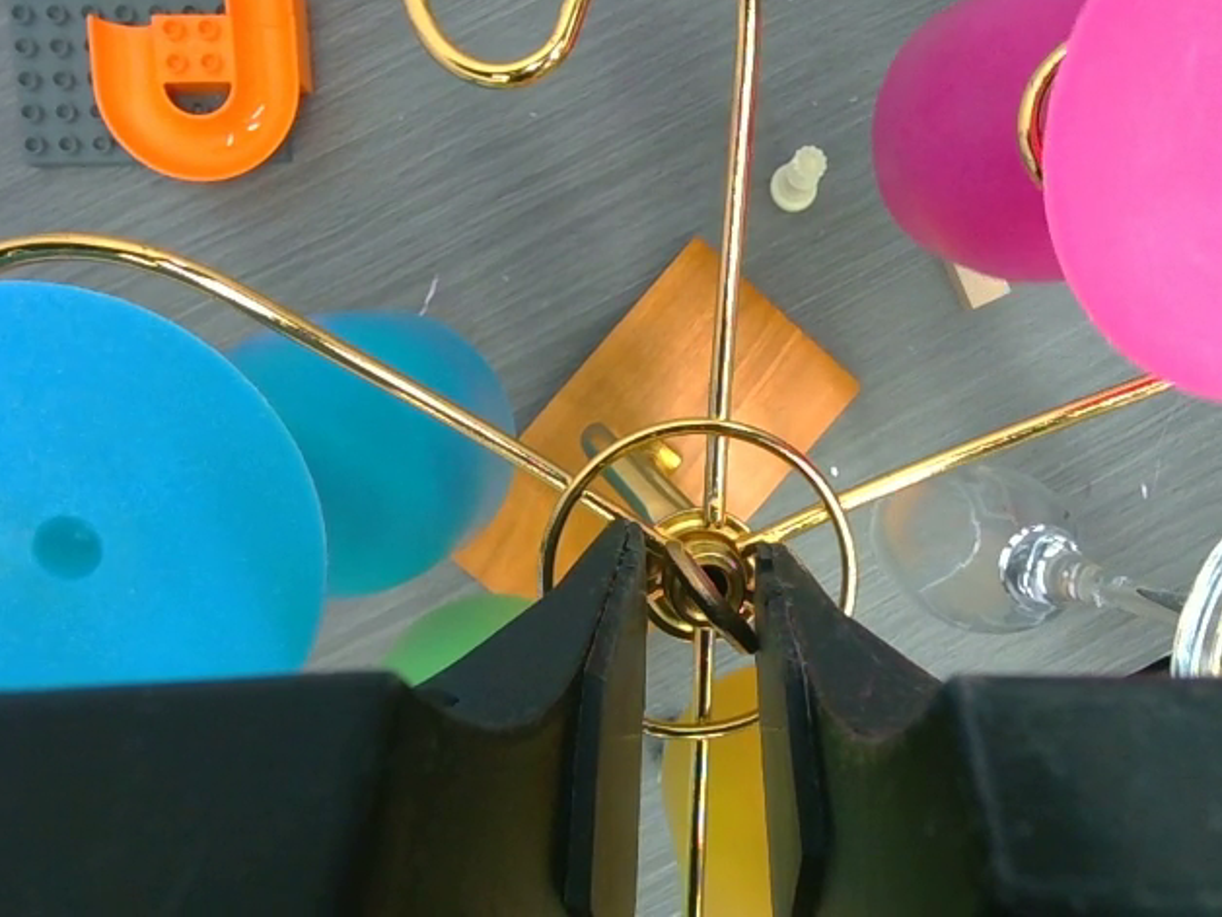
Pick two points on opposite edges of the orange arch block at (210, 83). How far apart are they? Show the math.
True size ≈ 10.1 cm
Endpoints: (98, 103), (309, 66)
Apparent size = √((309 - 98)² + (103 - 66)²) = 214 px
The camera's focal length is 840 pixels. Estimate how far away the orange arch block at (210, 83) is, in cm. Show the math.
Distance from the camera = focal length × true size / apparent size = 840 × 10.1 / 214 = 39.6 cm
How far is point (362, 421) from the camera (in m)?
0.19
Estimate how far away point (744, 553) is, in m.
0.15
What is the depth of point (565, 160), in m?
0.45
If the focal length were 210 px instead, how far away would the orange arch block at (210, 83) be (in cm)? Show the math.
Distance from the camera = focal length × true size / apparent size = 210 × 10.1 / 214 = 9.9 cm
